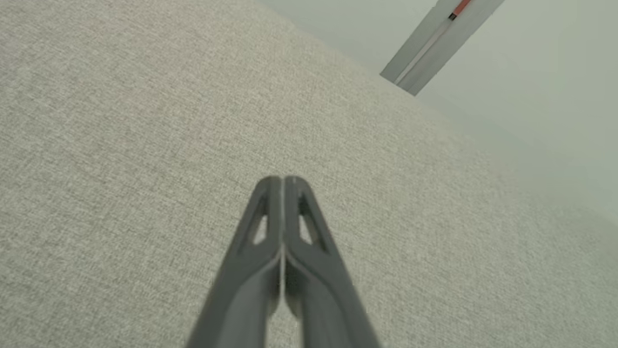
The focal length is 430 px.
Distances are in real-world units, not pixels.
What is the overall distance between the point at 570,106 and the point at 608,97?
0.06 m

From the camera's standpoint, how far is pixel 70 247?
0.518ft

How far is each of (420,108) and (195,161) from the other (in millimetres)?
287

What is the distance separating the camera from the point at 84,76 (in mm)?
214

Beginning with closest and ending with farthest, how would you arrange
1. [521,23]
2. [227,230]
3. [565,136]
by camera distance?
[227,230] → [521,23] → [565,136]

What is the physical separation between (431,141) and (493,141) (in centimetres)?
49.5

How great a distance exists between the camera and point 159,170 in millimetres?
201

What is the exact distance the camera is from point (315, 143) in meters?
0.28

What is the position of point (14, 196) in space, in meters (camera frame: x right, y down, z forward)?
(-0.117, 0.009, 0.157)

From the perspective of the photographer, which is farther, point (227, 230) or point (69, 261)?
point (227, 230)

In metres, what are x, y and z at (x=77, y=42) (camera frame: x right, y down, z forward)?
(-0.131, -0.075, 0.228)

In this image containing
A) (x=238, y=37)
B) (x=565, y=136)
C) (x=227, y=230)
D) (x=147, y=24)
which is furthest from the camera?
(x=565, y=136)

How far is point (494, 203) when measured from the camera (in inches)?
14.33

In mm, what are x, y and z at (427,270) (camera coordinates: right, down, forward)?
(70, 57, 260)

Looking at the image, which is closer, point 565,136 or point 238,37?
point 238,37

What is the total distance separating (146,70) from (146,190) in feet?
0.29

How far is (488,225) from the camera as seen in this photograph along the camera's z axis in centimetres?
33.1

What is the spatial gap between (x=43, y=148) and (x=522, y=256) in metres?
0.32

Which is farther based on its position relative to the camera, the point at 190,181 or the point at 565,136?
the point at 565,136

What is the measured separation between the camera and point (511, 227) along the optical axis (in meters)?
0.35

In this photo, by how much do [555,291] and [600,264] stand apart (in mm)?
117

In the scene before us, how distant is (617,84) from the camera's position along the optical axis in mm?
727

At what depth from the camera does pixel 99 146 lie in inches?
7.53
